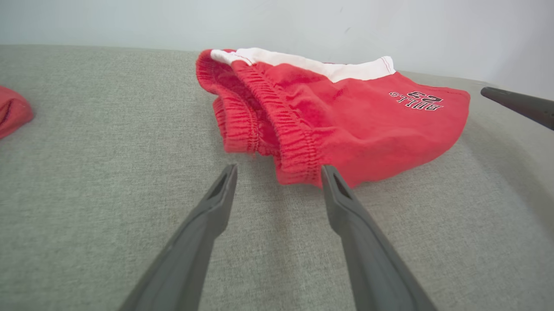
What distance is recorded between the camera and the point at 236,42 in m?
0.397

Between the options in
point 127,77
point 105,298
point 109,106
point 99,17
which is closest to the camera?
point 105,298

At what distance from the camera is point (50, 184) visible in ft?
0.395

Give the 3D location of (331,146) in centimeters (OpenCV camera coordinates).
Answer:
(3.2, -0.2, 12.1)

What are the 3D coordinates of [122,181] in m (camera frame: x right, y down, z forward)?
(-0.096, 0.020, 0.130)

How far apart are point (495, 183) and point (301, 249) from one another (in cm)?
22.7

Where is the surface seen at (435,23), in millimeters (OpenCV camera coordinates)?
(360, -286, 456)

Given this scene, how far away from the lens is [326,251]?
12.9 cm

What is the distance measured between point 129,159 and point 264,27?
35.0cm

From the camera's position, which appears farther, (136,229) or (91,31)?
(91,31)

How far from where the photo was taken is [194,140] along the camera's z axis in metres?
0.159

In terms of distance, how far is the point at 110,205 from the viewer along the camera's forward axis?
12.0cm

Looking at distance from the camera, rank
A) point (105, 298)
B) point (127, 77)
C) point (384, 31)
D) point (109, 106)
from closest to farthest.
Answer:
point (105, 298) → point (109, 106) → point (127, 77) → point (384, 31)

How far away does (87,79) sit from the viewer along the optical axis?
183 mm

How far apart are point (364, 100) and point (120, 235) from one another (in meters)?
0.225

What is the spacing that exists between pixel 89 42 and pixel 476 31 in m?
0.833

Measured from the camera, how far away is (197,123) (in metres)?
0.170

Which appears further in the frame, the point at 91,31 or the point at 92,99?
the point at 91,31

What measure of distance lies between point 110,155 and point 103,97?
6.5cm

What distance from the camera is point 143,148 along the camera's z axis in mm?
147

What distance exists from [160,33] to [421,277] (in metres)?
0.464

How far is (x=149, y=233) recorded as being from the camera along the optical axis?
11.6 centimetres

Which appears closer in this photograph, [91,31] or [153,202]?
[153,202]
